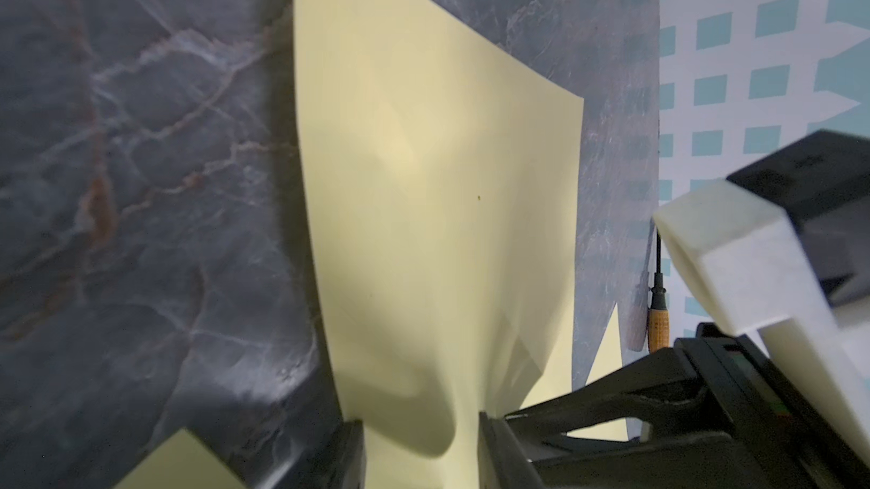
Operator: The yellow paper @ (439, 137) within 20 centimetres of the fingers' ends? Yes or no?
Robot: yes
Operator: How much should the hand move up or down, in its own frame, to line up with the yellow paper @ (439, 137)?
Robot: up 6.6 centimetres
